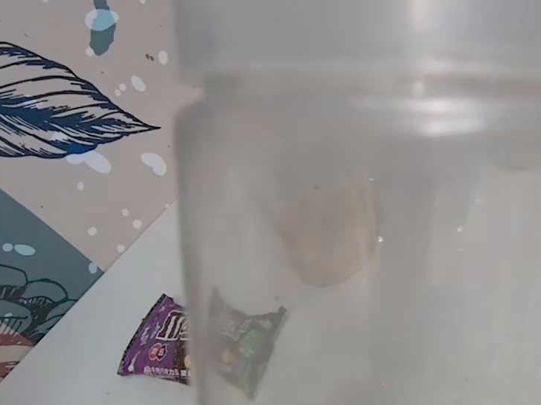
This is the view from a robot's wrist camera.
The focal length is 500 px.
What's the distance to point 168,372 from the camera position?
352 mm or so.
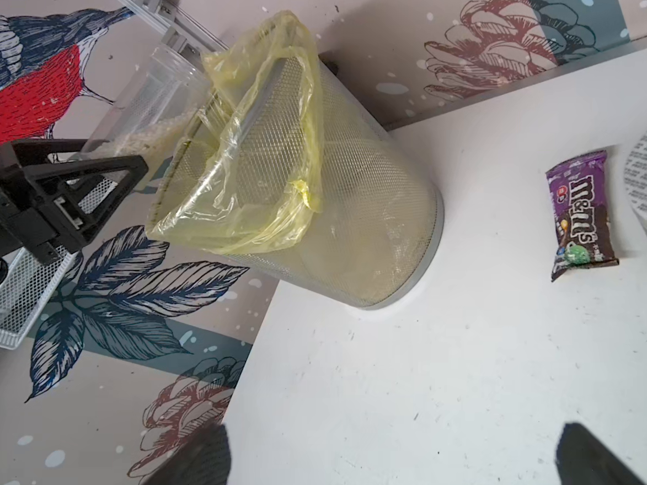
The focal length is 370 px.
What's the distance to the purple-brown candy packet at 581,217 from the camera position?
307 mm or so.
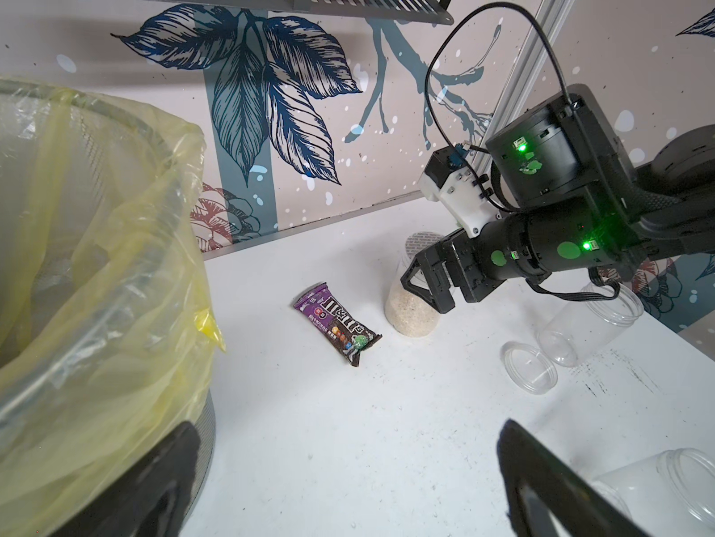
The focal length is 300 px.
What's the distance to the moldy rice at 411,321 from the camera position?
421 mm or so.
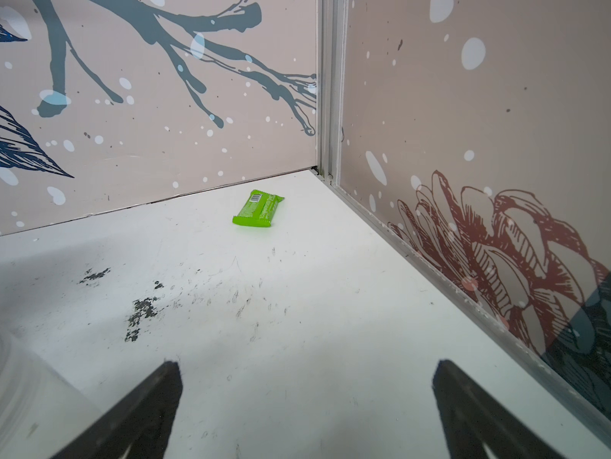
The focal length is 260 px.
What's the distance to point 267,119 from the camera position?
471 mm or so.
